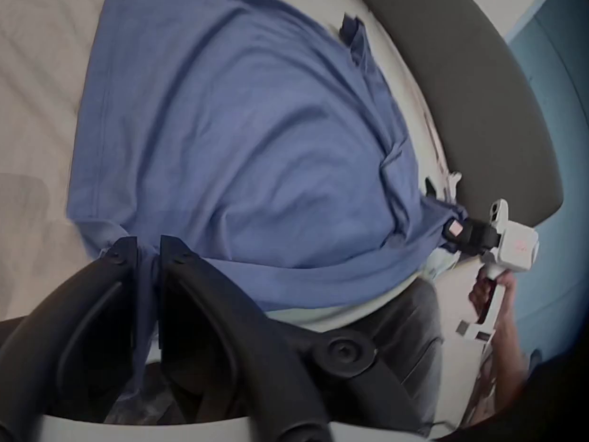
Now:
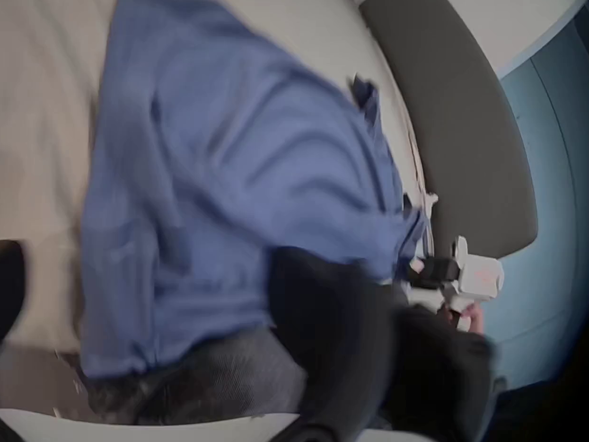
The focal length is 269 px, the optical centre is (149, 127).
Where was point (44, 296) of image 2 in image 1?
hidden
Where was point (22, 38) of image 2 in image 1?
out of view
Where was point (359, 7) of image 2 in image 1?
out of view
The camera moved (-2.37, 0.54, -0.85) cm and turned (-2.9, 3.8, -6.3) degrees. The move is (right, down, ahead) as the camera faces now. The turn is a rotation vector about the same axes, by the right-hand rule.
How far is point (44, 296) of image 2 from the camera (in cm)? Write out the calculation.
Match in image 1: hidden, so can't triangulate
Depth by eye ≈ 12.6 cm
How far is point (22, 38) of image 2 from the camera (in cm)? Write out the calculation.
Match in image 1: out of view, so can't triangulate
Depth by eye ≈ 17.2 cm
